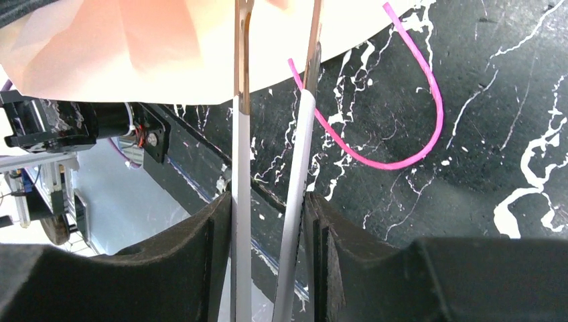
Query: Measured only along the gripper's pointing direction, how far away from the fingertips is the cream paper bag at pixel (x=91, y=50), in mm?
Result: 72 millimetres
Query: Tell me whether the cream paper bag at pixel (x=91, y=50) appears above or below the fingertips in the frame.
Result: above
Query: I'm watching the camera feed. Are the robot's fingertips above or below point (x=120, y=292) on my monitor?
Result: above
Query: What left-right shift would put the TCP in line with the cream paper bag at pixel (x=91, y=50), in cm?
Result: left: 9.9 centimetres
